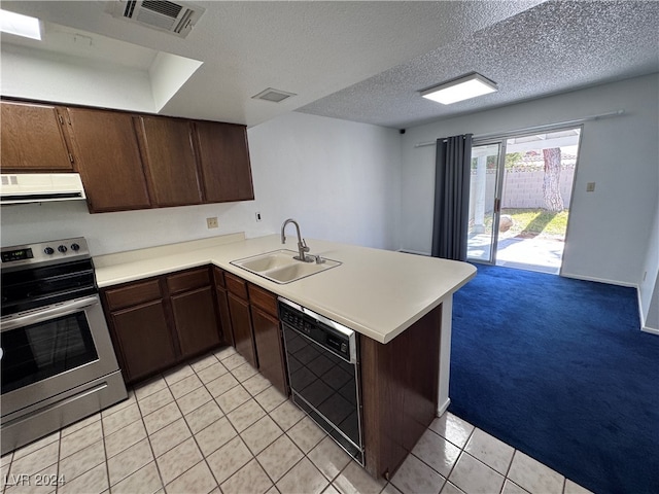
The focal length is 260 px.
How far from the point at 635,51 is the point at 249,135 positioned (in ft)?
11.8

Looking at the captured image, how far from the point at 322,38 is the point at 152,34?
0.71 m

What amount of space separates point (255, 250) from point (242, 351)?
875 mm

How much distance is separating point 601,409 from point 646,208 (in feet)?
9.18

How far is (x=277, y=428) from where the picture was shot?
164 centimetres

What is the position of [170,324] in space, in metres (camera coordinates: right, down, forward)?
(-1.26, 0.62, 2.10)

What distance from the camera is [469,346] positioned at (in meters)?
2.34

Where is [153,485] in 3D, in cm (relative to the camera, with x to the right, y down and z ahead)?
(-90, 122, 136)

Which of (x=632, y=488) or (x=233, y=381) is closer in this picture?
(x=632, y=488)

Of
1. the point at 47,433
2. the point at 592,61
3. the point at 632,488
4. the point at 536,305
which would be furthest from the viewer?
the point at 536,305

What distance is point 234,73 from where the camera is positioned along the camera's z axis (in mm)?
1467

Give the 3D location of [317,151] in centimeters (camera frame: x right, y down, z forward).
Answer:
(-16, -132, 367)

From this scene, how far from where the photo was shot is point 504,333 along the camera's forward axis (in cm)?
249

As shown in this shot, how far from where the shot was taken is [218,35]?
112 centimetres

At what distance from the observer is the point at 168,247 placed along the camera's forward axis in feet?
8.09

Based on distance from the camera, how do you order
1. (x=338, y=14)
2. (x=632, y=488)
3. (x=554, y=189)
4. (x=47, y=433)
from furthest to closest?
1. (x=554, y=189)
2. (x=47, y=433)
3. (x=632, y=488)
4. (x=338, y=14)

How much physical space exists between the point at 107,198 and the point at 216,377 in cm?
160

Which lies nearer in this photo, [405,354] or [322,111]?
[405,354]

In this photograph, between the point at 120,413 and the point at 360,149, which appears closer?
the point at 120,413

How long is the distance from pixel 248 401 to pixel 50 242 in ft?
5.70

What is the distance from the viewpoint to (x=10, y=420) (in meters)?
1.55

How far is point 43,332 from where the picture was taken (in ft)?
5.22

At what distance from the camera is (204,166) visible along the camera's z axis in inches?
92.9
